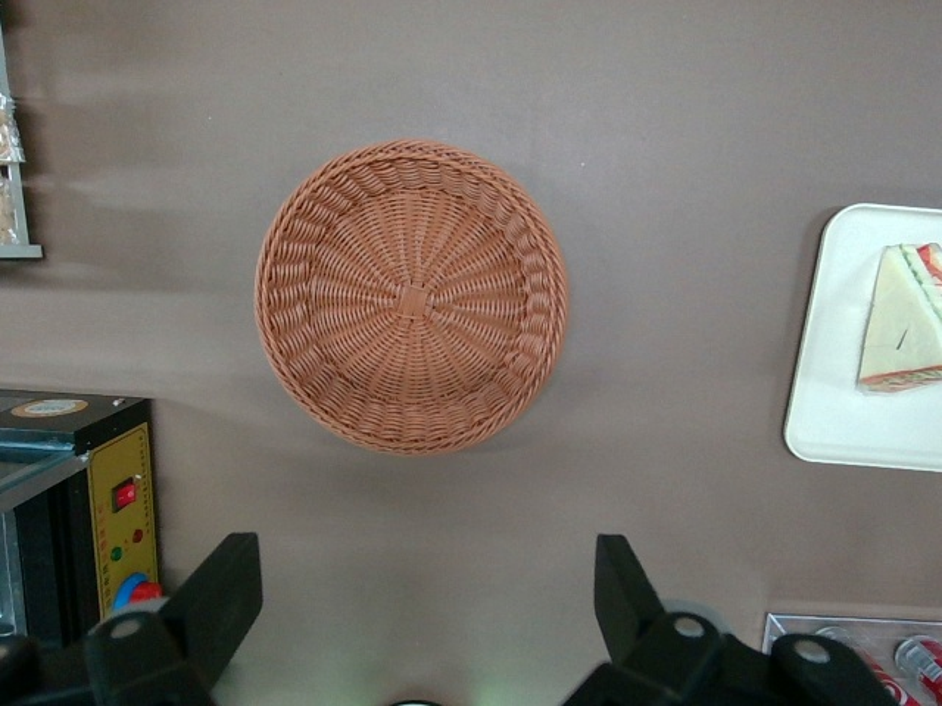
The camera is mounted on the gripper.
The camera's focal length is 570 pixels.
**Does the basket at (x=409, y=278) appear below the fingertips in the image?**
No.

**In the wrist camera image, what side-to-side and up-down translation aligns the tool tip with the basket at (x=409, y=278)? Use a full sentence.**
Move the gripper 2.0 in to the left and 2.6 in up.

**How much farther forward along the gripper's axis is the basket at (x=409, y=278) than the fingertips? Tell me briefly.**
Looks like 16.7 in.

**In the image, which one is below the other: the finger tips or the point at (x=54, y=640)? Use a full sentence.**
The point at (x=54, y=640) appears below the finger tips in the image.

